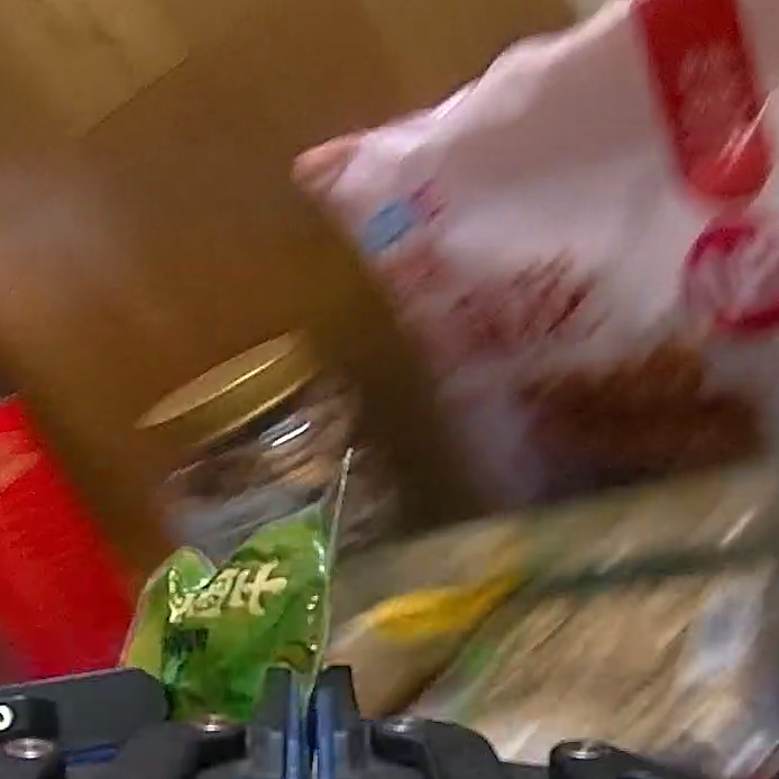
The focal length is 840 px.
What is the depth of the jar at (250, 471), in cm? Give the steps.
True size ~ 10.7 cm
Opposite edges: (164, 510), (357, 425)
Apparent size = sqrt((357 - 164)**2 + (510 - 425)**2) = 211 px
Distance from the camera = focal length * true size / apparent size = 840 * 10.7 / 211 = 42.6 cm
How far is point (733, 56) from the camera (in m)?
0.248
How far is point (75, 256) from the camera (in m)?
0.480
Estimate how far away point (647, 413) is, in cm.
29.9
